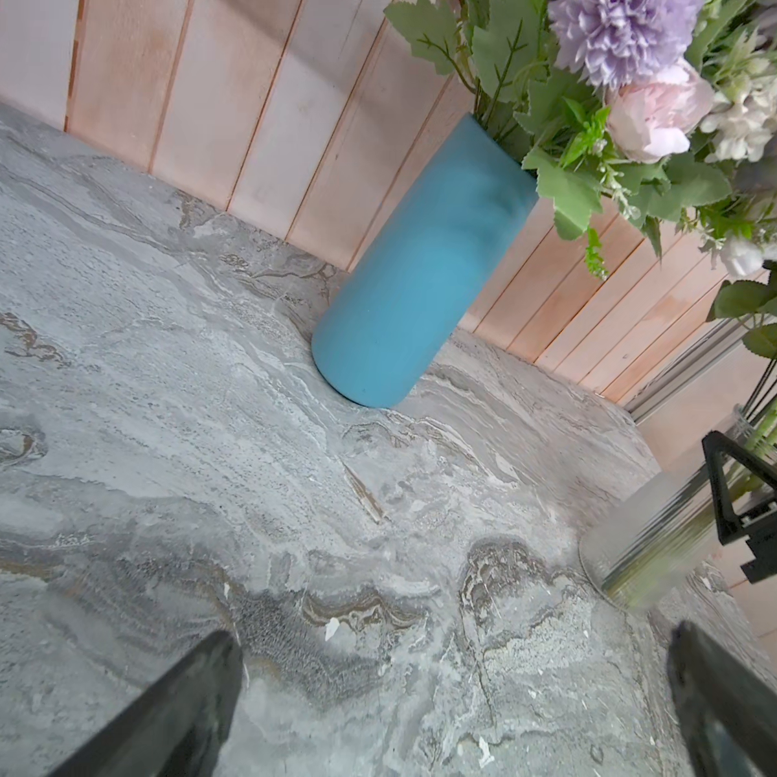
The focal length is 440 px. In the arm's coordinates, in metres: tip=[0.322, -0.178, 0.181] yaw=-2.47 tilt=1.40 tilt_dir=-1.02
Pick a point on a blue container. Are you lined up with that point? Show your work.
Blue container: at (431, 260)
Spot straight below the gripper: below the image
Offset right in the image ~ 0.003 m
Offset up in the image ~ 0.256 m
Image right, in the arm's axes = (cos(yaw), sin(yaw)) = (cos(-2.47), sin(-2.47)) = (-0.783, -0.622)
Image up, in the arm's axes = (-sin(yaw), cos(yaw)) = (0.622, -0.783)
Move = offset right * image right + offset up * image up = 0.003 * (-0.783, -0.622) + 0.256 * (0.622, -0.783) = (0.157, -0.202) m
Target = tip + move = (0.322, -0.178) + (0.157, -0.202) = (0.479, -0.380) m
Length of the move = sqrt(0.157**2 + (-0.202)**2) = 0.256 m
Lined up (within 0.02 m)? 0.256 >= 0.02, so no
